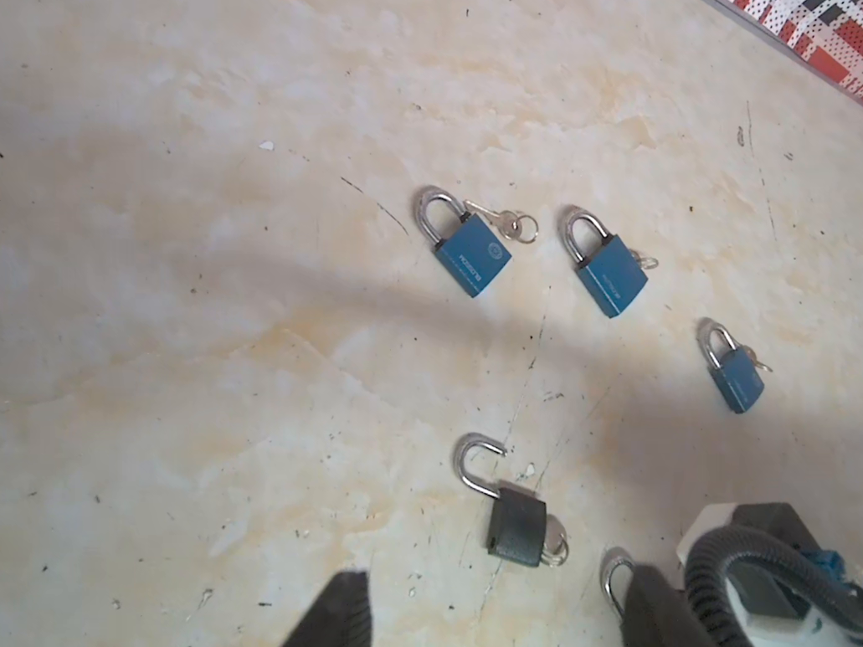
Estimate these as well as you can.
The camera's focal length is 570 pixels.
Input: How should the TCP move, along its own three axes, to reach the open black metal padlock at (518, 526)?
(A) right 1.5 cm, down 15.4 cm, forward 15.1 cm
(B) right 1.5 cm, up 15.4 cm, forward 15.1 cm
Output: (A) right 1.5 cm, down 15.4 cm, forward 15.1 cm
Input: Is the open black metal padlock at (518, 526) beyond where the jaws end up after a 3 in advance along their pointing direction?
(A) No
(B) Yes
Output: (B) Yes
